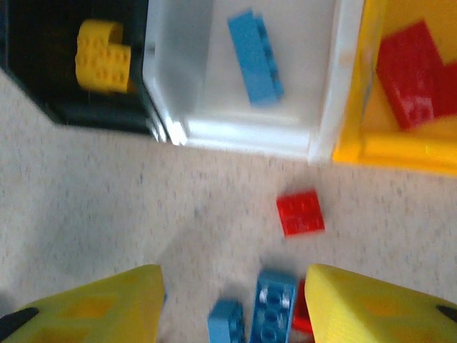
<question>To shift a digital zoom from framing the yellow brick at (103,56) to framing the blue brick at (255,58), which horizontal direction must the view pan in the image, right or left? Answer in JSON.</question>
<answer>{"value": "right"}</answer>
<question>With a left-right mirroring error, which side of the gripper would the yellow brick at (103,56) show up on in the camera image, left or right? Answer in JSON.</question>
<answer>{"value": "right"}</answer>
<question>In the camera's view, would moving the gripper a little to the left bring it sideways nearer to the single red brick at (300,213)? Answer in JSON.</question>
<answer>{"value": "no"}</answer>
